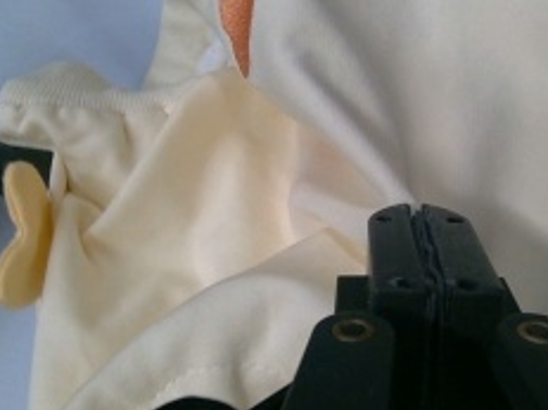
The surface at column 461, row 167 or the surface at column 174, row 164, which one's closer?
The surface at column 461, row 167.

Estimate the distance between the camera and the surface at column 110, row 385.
17.3 centimetres.

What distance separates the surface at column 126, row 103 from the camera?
22.8 centimetres.

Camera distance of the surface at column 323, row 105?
15.7 centimetres.

